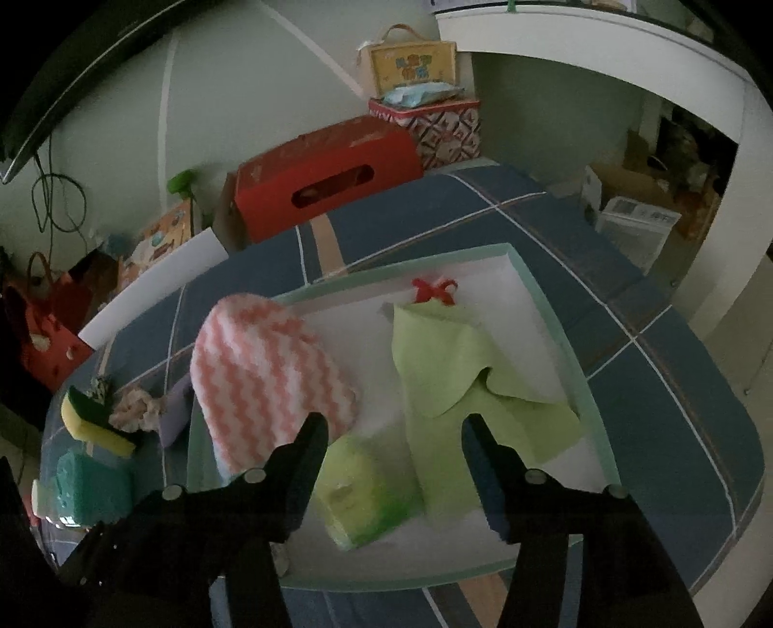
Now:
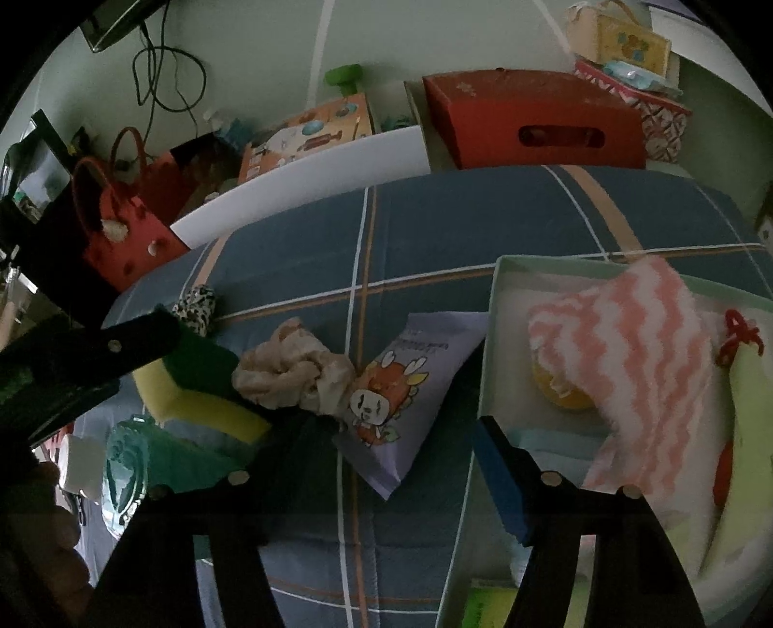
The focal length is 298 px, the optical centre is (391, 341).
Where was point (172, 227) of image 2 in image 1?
[79, 335]
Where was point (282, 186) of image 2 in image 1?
[139, 293]
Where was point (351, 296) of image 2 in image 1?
[167, 363]
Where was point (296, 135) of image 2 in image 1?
[148, 247]
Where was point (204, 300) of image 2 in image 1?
[100, 384]
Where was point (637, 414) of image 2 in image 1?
[201, 383]
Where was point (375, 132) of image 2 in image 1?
[192, 235]
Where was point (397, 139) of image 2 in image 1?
[198, 241]
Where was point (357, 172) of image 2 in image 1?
[181, 272]
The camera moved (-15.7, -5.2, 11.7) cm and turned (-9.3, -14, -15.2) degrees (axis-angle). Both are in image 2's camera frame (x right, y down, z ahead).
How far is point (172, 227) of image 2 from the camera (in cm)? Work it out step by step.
In image 1: (79, 335)
Lens distortion: too large to triangulate
Depth by eye ≈ 35.9 cm
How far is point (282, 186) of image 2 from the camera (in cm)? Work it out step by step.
In image 1: (139, 293)
Lens distortion: too large to triangulate
Depth by eye ≈ 32.4 cm
